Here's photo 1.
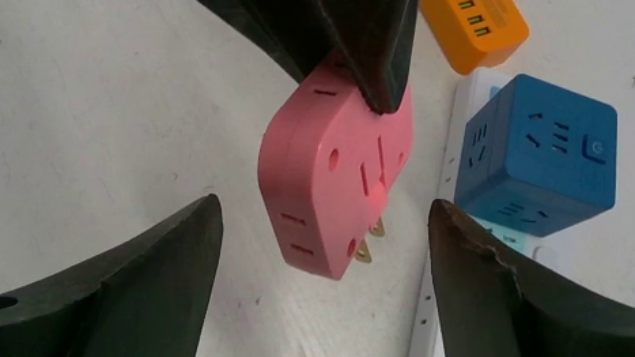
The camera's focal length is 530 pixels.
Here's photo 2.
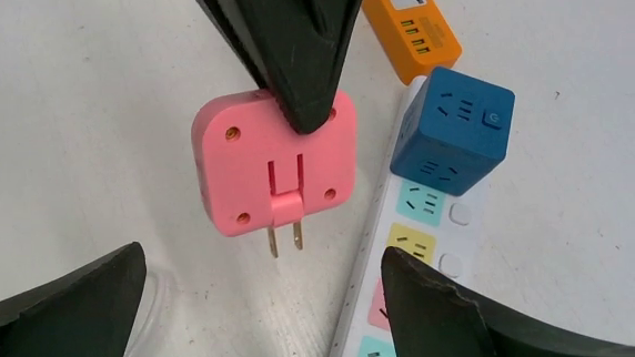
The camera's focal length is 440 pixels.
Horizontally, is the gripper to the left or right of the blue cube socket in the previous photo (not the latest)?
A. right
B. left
B. left
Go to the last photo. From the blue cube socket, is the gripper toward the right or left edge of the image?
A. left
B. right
A. left
